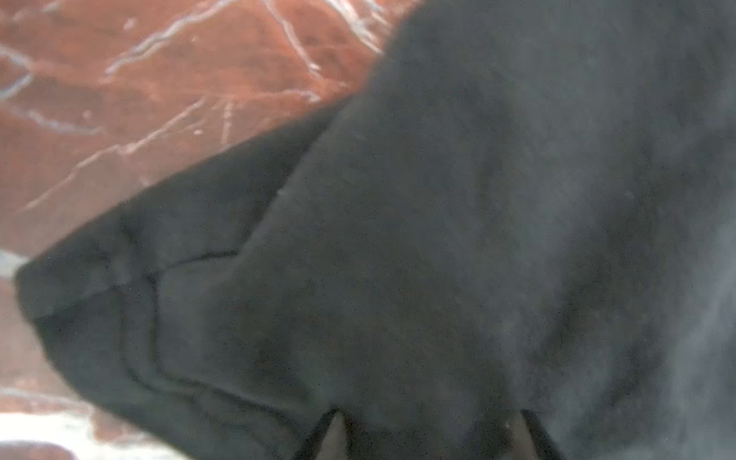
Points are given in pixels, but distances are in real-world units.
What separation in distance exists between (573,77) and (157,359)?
0.112 m

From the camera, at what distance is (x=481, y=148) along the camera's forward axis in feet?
0.284

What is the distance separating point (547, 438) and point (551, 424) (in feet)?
0.080

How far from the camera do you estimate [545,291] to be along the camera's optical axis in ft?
0.301

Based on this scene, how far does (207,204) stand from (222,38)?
3.3cm

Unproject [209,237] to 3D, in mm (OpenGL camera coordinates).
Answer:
(-33, -1, -90)

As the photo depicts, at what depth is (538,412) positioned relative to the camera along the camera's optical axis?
0.314 ft

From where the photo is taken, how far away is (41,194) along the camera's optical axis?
0.296 feet

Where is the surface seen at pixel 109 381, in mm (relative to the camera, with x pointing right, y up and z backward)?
(-54, -30, -93)

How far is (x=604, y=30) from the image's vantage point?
83 millimetres

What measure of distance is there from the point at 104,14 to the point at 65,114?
0.067 ft

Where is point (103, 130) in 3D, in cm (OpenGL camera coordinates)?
(-5.3, 2.0, -8.8)

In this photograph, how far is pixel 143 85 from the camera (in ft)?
0.285

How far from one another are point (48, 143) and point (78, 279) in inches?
1.04

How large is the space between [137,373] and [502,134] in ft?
0.311

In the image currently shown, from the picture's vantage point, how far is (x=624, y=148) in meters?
0.086

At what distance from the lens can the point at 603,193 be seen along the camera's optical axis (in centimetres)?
8.8

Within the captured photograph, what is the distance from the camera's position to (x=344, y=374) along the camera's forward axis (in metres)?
0.092
